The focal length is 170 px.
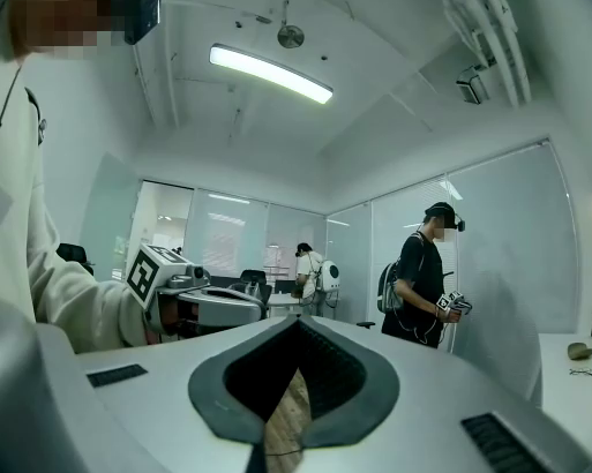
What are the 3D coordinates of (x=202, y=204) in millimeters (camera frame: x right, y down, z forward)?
(-1422, -477, 2461)

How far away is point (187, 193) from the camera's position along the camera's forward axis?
241.0 centimetres

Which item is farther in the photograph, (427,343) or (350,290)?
(350,290)

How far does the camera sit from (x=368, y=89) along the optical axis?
184.2 cm

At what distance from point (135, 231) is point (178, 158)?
1288mm

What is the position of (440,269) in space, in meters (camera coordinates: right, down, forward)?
(1.011, 0.238, 1.020)

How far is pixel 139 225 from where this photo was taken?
2.080 metres

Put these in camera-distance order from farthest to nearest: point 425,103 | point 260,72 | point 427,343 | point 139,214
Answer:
point 139,214 > point 425,103 > point 260,72 > point 427,343

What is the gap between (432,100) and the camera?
154.5 centimetres

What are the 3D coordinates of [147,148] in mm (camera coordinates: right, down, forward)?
(-2382, -1392, 2114)

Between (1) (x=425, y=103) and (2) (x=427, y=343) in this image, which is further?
(1) (x=425, y=103)

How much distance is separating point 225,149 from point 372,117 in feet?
8.245

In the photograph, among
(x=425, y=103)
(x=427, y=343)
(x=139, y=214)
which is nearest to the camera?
(x=427, y=343)

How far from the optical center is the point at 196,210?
241.9cm

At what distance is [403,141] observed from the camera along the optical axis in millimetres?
1993

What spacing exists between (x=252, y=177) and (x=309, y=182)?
3.600 feet

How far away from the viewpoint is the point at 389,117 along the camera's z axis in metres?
2.141

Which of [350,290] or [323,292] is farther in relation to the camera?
[350,290]

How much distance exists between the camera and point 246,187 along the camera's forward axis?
2745 mm

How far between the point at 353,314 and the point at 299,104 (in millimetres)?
3206

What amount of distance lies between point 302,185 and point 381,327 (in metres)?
2.620

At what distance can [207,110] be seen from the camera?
86.85 inches

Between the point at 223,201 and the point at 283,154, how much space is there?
1.421m
